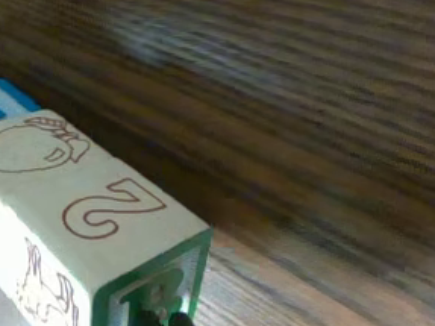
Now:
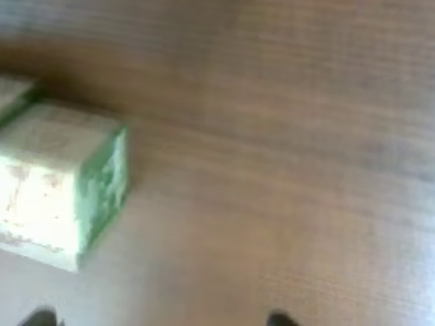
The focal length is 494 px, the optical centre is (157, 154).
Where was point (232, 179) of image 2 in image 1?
[318, 312]
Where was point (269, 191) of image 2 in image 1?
out of view
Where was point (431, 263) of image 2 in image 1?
out of view
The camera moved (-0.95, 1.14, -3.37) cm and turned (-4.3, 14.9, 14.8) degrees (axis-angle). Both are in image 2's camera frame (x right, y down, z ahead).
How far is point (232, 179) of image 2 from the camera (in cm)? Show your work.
Match in image 1: (318, 312)
Lens distortion: small
Corrected for the turn = (318, 312) rotated by (4.3, -14.9, -14.8) degrees = (211, 238)
Parallax in y = 238 - 179 = 59 px
Pixels from centre = 238 - 154 = 84 px
Depth = (focal length * move down - pixels from centre * move ahead) / parallax = (494 * 1.14 - 84 * (-3.37)) / 59 = (563.16 - (-283.08)) / 59 = 846.24 / 59 = 14.3 cm
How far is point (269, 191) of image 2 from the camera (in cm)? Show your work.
Match in image 1: out of view, so can't triangulate
Estimated depth ~ 13.9 cm
